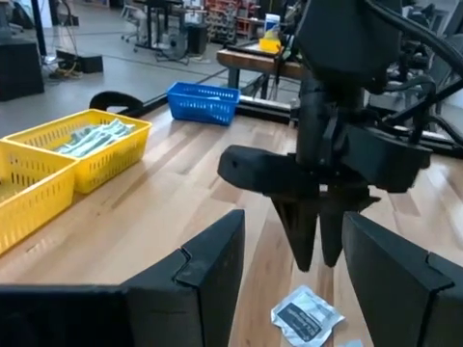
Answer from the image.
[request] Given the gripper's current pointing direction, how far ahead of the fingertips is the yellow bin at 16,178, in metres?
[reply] 0.25
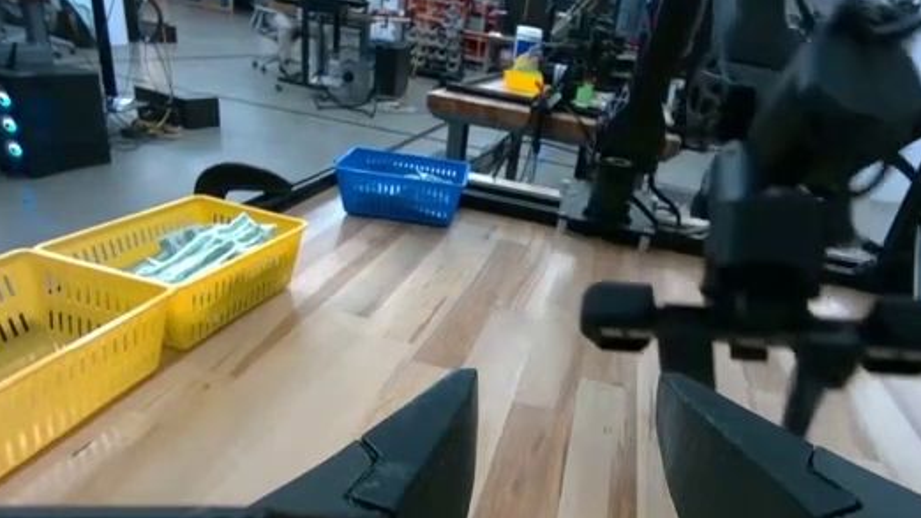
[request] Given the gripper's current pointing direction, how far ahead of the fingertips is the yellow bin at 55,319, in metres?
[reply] 0.25
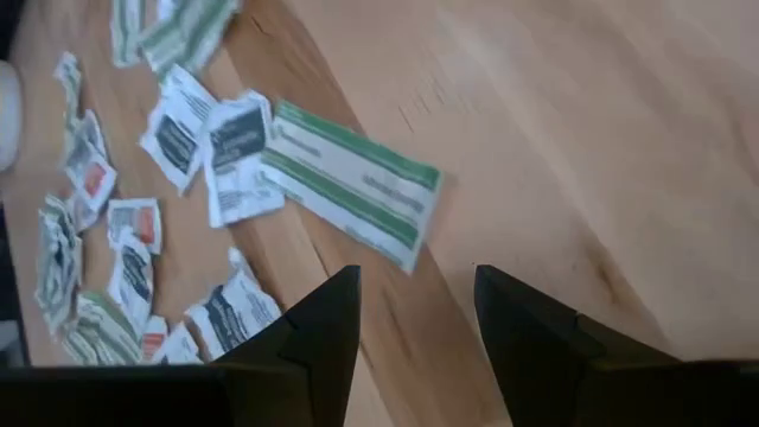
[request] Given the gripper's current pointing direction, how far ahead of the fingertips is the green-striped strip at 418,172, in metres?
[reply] 0.03
